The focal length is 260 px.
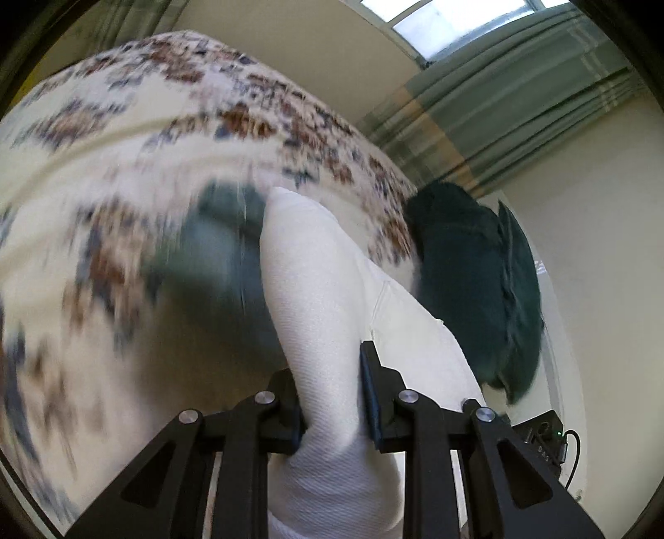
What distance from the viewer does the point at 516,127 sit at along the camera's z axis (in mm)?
1010

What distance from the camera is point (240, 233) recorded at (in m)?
0.266

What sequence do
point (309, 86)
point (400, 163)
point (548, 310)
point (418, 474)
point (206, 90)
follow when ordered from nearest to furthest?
point (418, 474) < point (206, 90) < point (548, 310) < point (309, 86) < point (400, 163)

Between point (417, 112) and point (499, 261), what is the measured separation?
91.4 cm

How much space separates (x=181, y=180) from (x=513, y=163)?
5.742ft

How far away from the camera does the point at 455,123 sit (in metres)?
1.100

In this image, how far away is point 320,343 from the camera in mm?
98

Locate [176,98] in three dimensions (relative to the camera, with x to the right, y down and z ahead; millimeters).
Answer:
(-376, -423, 393)

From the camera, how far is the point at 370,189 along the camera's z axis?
2.739ft

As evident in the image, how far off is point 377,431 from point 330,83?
1471 millimetres

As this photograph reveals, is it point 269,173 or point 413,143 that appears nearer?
point 269,173

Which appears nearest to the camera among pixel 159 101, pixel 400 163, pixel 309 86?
pixel 159 101

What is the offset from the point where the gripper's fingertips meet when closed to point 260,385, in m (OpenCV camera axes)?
(-0.106, 0.114, 0.189)

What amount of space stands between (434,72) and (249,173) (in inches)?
44.78

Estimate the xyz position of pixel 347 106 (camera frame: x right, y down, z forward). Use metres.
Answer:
(0.057, -0.945, 1.168)

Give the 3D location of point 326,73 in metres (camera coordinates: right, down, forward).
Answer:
(-0.056, -1.075, 1.009)

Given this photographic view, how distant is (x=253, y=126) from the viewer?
21.23 inches

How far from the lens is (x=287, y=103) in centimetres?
71.9

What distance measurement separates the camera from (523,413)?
0.749m

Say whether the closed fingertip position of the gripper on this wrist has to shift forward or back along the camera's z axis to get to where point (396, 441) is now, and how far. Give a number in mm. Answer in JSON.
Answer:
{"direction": "back", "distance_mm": 66}

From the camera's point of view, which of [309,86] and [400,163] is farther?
[400,163]

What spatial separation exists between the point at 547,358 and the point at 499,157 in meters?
1.177

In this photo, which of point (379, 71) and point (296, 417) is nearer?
point (296, 417)

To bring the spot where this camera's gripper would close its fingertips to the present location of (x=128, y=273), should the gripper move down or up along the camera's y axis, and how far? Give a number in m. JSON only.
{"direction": "up", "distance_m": 0.042}

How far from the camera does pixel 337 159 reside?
2.506 feet

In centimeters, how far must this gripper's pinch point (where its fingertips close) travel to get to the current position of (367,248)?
55.0

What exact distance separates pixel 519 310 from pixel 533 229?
85.0 centimetres
